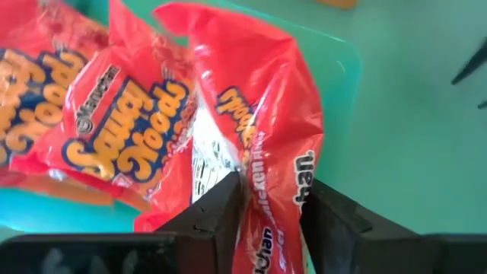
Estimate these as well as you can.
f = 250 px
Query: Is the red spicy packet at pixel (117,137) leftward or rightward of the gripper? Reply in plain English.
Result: The red spicy packet at pixel (117,137) lies to the gripper's left.
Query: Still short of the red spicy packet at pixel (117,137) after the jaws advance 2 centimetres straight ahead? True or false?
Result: True
